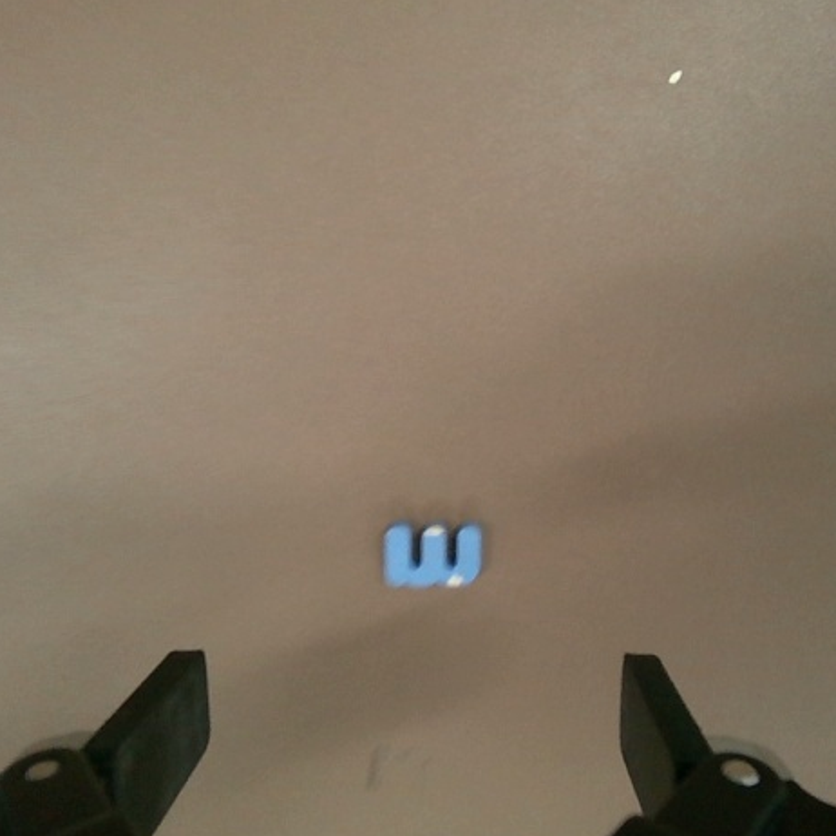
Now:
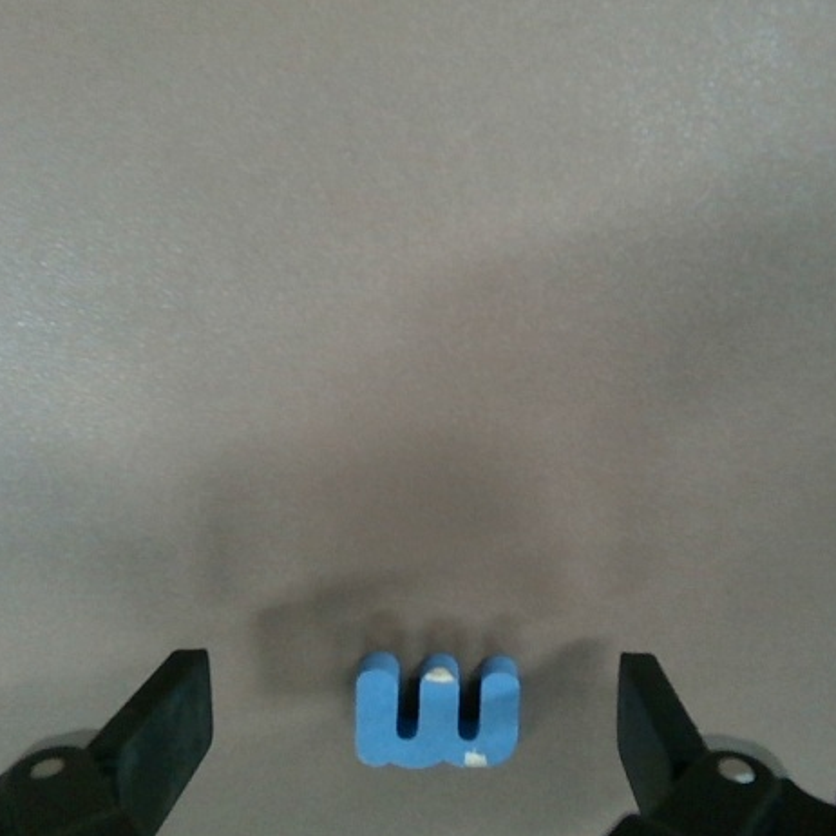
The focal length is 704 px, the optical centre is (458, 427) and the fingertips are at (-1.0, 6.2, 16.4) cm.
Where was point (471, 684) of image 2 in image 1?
[452, 537]
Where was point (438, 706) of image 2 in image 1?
[434, 551]
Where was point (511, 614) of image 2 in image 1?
[475, 496]
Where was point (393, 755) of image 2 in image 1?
[407, 578]
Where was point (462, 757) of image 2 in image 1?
[447, 580]
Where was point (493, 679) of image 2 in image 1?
[465, 531]
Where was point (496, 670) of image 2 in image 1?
[467, 527]
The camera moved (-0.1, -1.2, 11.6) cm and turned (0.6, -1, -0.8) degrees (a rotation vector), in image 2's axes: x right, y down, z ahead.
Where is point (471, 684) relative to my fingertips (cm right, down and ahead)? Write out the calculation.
Same point in image 1: (452, 537)
Lens distortion: small
Without the rotation = (452, 537) rotated by (-0.6, 1, 0.8) degrees = (463, 545)
Shift in y = 545 - 684 = -139 px
Pixels from centre = 545 - 427 = 118 px
Depth = (focal length · move down - pixels from centre · move ahead) / shift = (704 · (-1.2) - 118 · 11.6) / (-139) = (-844.8 - 1368.8) / (-139) = -2213.6 / (-139) = 15.9 cm
Right of the camera = (x - centre x) · depth / focal length = (471 - 458) · 15.9 / 704 = 0.3 cm
Down from the camera = (y - centre y) · depth / focal length = (684 - 427) · 15.9 / 704 = 5.8 cm
Offset = (right, down, depth) - fingertips = (0.3, 5.8, 15.9) - (-1.0, 6.2, 16.4) = (1.3, -0.4, -0.5) cm
Is that point where the fingertips would close? yes
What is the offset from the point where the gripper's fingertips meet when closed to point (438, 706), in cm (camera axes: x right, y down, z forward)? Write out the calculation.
Same point in image 1: (434, 551)
Lens distortion: small
Without the rotation = (434, 551) rotated by (-0.6, 1, 0.8) degrees = (444, 558)
Shift in y = 558 - 706 = -148 px
Pixels from centre = 558 - 427 = 131 px
Depth = (focal length · move down - pixels from centre · move ahead) / shift = (704 · (-1.2) - 131 · 11.6) / (-148) = (-844.8 - 1519.6) / (-148) = -2364.4 / (-148) = 16.0 cm
Right of the camera = (x - centre x) · depth / focal length = (438 - 458) · 16.0 / 704 = -0.5 cm
Down from the camera = (y - centre y) · depth / focal length = (706 - 427) · 16.0 / 704 = 6.3 cm
Offset = (right, down, depth) - fingertips = (-0.5, 6.3, 16.0) - (-1.0, 6.2, 16.4) = (0.5, 0.1, -0.4) cm
Is that point where the fingertips would close? yes
